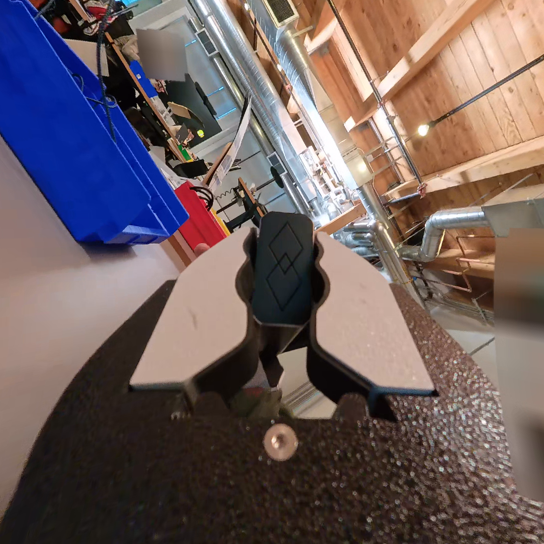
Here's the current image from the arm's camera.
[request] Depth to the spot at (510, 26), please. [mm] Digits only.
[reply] 1866
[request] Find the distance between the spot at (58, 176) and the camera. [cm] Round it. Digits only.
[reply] 32
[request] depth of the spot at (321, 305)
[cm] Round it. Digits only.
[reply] 8
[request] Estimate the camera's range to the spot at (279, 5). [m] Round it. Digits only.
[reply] 3.11
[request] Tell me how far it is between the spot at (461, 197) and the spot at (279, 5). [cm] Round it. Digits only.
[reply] 325
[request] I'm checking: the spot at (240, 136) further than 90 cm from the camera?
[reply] yes
